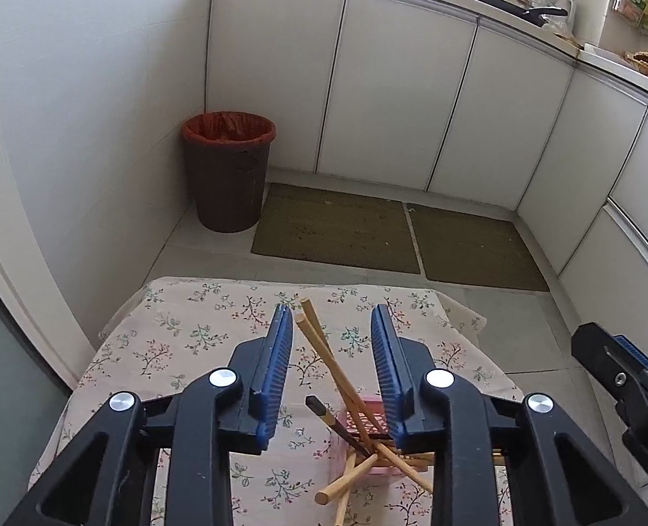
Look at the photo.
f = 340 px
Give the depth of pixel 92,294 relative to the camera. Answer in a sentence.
Pixel 92,294 sits 55.3 centimetres from the camera.
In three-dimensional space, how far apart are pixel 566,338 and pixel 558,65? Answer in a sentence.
Measured in 3D, the distance from pixel 566,338 to pixel 558,65 is 89.4 centimetres.
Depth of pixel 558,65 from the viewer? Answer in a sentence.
The camera is separated from pixel 558,65 by 76.8 centimetres.
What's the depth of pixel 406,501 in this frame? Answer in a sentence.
The camera is separated from pixel 406,501 by 29.9 centimetres.
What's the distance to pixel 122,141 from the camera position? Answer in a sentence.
The camera's distance to pixel 122,141 comes out to 56.6 centimetres.
